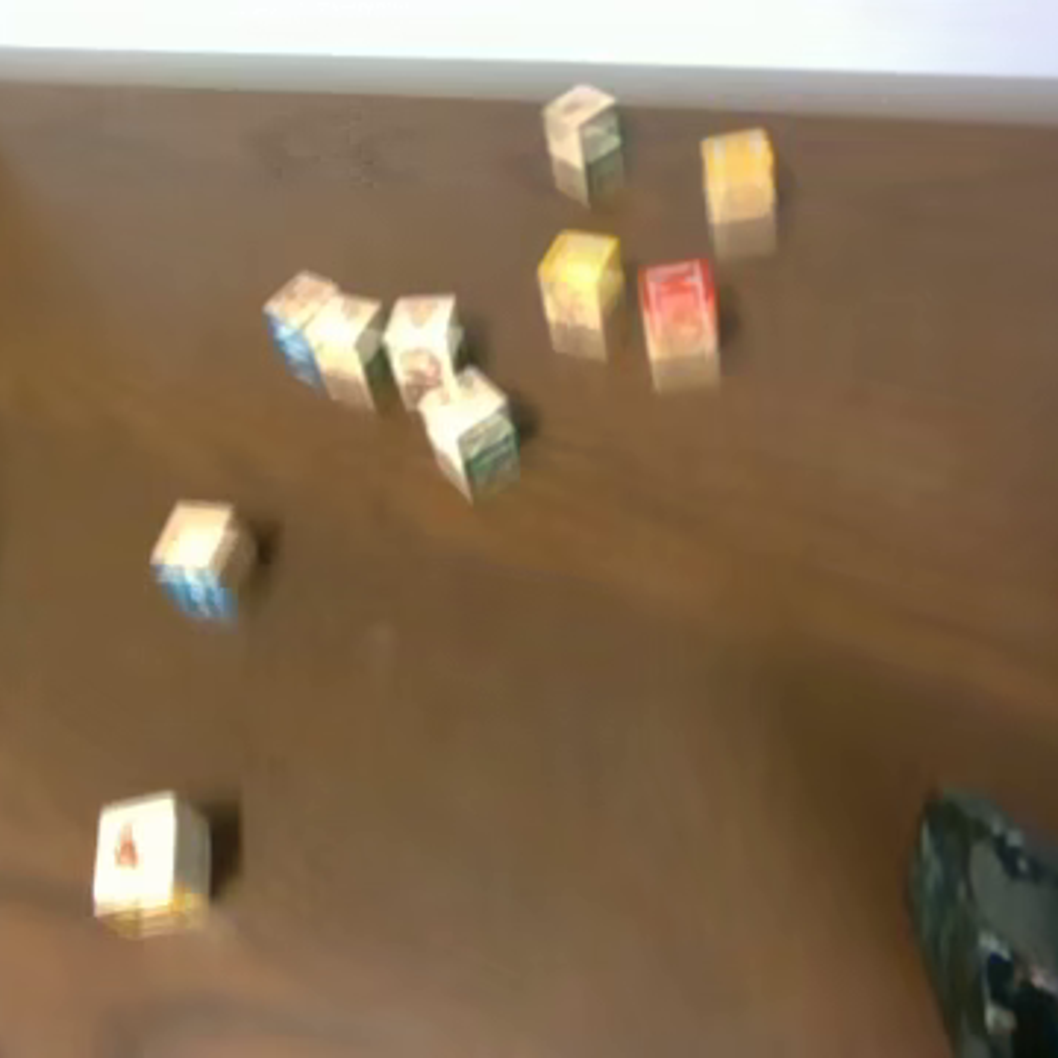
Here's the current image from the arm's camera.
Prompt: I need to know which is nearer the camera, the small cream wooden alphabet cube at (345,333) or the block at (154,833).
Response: The block sits closer.

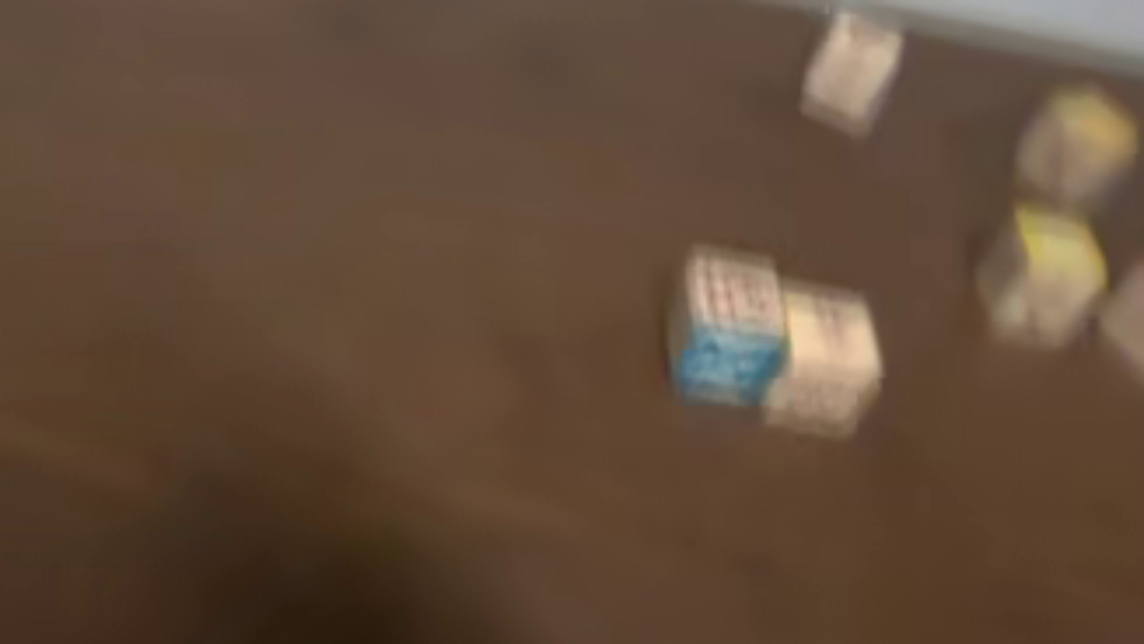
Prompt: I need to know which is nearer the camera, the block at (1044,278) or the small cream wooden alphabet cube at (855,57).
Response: The block sits closer.

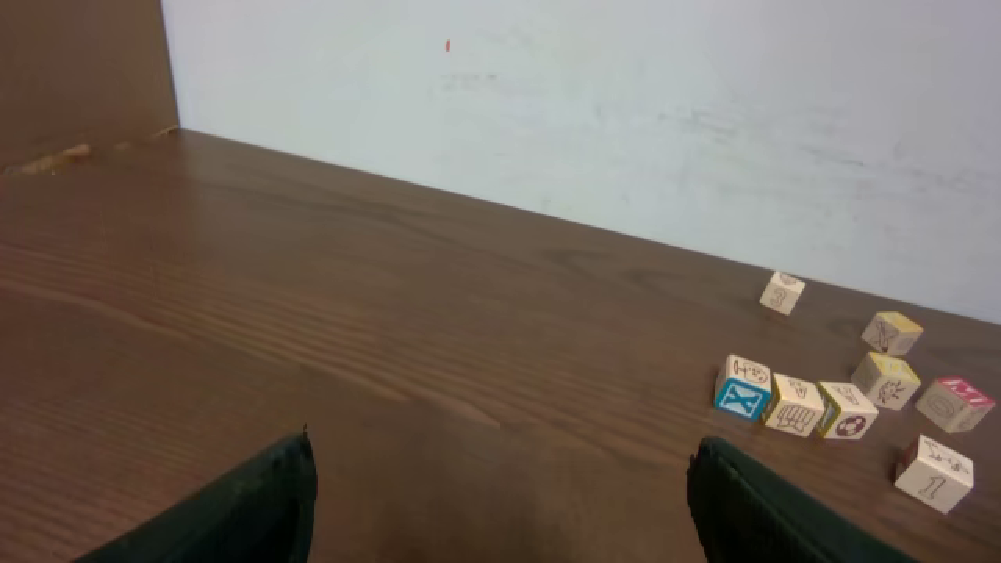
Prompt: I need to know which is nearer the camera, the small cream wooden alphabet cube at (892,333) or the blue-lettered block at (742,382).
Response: The blue-lettered block sits closer.

